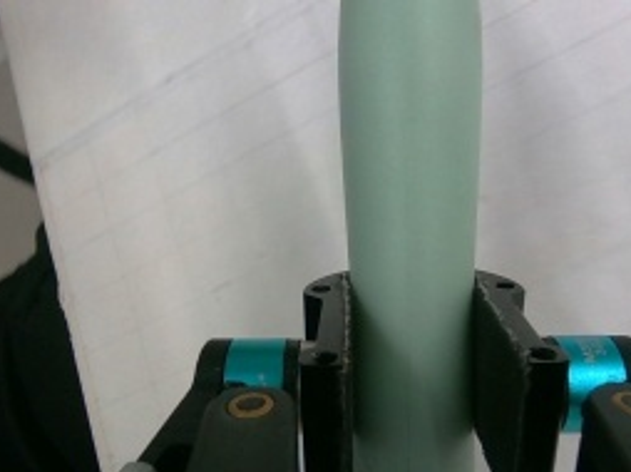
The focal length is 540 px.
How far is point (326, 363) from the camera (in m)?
0.075
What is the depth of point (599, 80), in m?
0.149
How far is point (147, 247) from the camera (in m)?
0.185
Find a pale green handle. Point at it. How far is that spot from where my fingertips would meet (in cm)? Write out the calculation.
Where the fingertips would meet: at (394, 338), depth ≈ 11.2 cm
Pale green handle: at (408, 45), depth ≈ 8.2 cm
Ahead = object depth − fingertip depth = 8.2 − 11.2 = -3.0 cm
Right of the fingertips ≈ 0.0 cm
Down from the fingertips ≈ -4.7 cm
Straight-line distance = √(ahead² + right² + down²) = √((-3.0)² + 0.0² + (-4.7)²) = 5.6 cm
